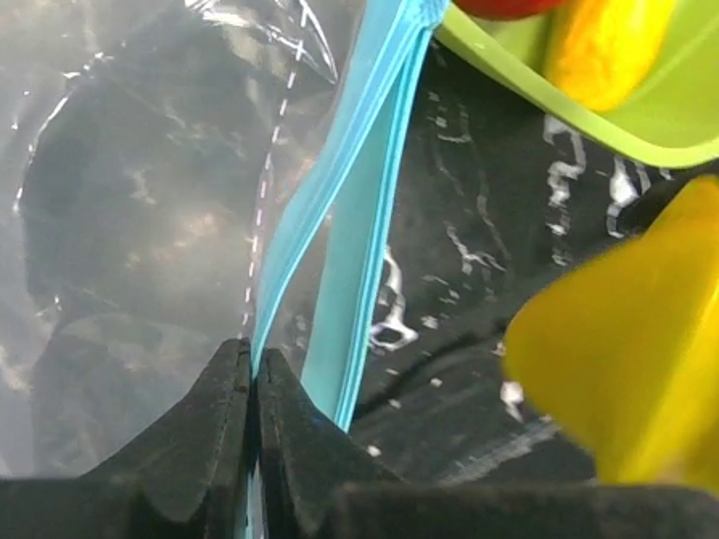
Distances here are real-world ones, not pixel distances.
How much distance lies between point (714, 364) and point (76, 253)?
0.866ft

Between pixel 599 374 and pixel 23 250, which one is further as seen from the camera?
pixel 23 250

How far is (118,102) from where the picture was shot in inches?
11.69

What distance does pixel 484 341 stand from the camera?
0.410m

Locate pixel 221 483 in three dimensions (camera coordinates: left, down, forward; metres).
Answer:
(0.015, 0.024, 0.075)

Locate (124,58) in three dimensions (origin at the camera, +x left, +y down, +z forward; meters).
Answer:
(0.103, -0.092, 0.294)

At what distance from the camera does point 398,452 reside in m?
0.404

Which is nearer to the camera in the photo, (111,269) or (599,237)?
(111,269)

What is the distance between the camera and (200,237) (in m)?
0.326

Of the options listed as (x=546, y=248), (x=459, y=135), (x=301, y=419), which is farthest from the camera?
(x=546, y=248)

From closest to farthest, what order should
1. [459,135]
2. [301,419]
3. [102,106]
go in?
[301,419], [102,106], [459,135]

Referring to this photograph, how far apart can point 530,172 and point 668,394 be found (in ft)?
0.931

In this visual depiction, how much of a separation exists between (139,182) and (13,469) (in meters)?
0.152

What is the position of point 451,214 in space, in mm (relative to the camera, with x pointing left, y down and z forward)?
(-47, -29, 378)

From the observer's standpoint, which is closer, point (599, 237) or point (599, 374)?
point (599, 374)

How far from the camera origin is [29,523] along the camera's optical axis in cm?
3.0

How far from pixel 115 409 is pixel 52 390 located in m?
0.032

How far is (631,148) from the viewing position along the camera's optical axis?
31.3 centimetres

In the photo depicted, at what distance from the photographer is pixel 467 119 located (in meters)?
0.368

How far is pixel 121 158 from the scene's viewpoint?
11.94 inches

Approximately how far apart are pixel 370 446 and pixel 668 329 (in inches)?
11.59

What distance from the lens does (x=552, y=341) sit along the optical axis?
14.0cm
